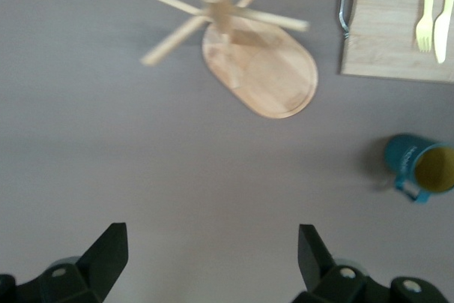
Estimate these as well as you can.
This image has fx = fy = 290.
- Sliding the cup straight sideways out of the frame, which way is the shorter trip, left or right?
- Right
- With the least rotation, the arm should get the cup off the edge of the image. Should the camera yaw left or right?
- Left
